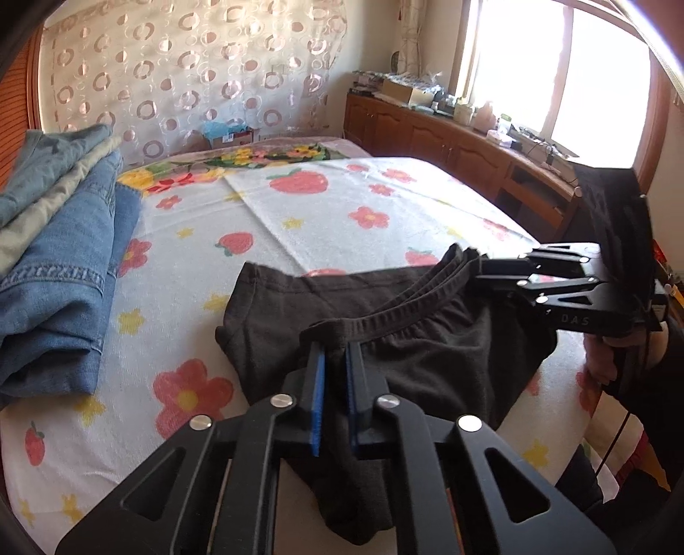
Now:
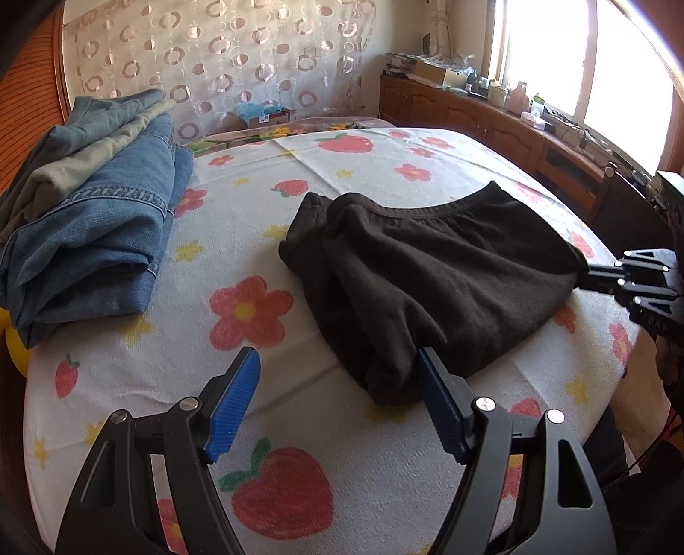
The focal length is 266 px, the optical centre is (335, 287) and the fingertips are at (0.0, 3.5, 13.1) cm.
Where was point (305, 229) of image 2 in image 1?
[242, 312]
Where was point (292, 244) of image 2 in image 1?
[228, 332]
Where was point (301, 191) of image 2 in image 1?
[245, 248]
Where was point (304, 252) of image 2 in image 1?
[240, 341]
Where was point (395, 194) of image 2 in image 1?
[347, 249]
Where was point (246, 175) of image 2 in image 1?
[191, 225]
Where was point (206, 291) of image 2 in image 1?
[149, 373]
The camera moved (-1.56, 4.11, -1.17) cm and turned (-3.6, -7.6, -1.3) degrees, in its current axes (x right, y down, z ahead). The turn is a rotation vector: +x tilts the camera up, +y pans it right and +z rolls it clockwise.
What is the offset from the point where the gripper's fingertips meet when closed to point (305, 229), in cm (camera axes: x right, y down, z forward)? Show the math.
Same point in image 1: (242, 312)
Lens distortion: small
Corrected for the turn = (242, 312) rotated by (3.6, 7.6, 1.3) degrees = (280, 293)
Shift in y = 293 - 229 = 64 px
Pixels from centre = 293 - 287 = 6 px
Depth = (focal length × move down - pixels from centre × move ahead) / shift = (266 × 4.11 - 6 × (-1.17)) / 64 = (1093.26 - (-7.02)) / 64 = 1100.28 / 64 = 17.2 cm
Right of the camera = (x - centre x) × depth / focal length = (305 - 335) × 17.2 / 266 = -1.9 cm
Down from the camera = (y - centre y) × depth / focal length = (229 - 287) × 17.2 / 266 = -3.8 cm
From the fingertips = (right, down, depth) - fingertips = (-1.9, -3.8, 17.2) - (0.0, 3.5, 13.1) = (-1.9, -7.3, 4.1) cm
Between the fingers? no
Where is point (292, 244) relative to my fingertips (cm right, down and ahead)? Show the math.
Same point in image 1: (228, 332)
Lens distortion: small
Corrected for the turn = (228, 332) rotated by (3.6, 7.6, 1.3) degrees = (267, 311)
Shift in y = 311 - 244 = 67 px
Pixels from centre = 311 - 287 = 24 px
Depth = (focal length × move down - pixels from centre × move ahead) / shift = (266 × 4.11 - 24 × (-1.17)) / 67 = (1093.26 - (-28.08)) / 67 = 1121.34 / 67 = 16.7 cm
Right of the camera = (x - centre x) × depth / focal length = (292 - 335) × 16.7 / 266 = -2.7 cm
Down from the camera = (y - centre y) × depth / focal length = (244 - 287) × 16.7 / 266 = -2.7 cm
From the fingertips = (right, down, depth) - fingertips = (-2.7, -2.7, 16.7) - (0.0, 3.5, 13.1) = (-2.7, -6.2, 3.6) cm
Between the fingers? no
